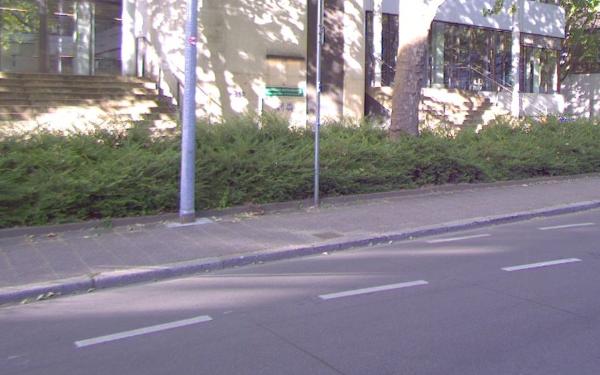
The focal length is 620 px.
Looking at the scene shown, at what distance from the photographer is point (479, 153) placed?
41.0ft

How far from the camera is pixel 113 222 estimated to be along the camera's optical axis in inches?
321

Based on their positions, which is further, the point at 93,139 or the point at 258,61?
the point at 258,61

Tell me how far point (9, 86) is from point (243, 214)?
28.9 feet

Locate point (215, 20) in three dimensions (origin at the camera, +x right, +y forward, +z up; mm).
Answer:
(-2248, 16964, 4350)

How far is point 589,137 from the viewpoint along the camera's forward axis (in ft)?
45.5

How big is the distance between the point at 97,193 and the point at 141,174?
0.60m

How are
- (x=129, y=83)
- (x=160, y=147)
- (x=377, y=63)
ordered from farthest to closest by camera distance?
1. (x=377, y=63)
2. (x=129, y=83)
3. (x=160, y=147)

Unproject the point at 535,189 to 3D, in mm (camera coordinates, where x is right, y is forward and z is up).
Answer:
(4369, 11095, -73)

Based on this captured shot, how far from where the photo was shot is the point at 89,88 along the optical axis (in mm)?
15727

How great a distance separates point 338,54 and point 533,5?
16.7m

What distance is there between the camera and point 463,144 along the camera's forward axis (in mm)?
13160

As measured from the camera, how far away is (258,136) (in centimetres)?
1073

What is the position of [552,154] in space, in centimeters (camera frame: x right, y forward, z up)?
(551, 1289, 65)

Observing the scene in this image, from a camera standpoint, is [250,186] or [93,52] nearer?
[250,186]

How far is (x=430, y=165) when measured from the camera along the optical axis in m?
10.8

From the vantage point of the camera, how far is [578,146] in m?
13.5

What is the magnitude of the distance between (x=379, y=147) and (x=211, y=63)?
7.64 meters

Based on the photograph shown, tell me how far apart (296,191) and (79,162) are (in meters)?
2.95

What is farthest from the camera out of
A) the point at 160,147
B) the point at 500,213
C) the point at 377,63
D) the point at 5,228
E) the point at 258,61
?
the point at 377,63

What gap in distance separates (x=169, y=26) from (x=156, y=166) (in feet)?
29.5

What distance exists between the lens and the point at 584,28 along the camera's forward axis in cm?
4113

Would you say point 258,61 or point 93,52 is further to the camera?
point 93,52
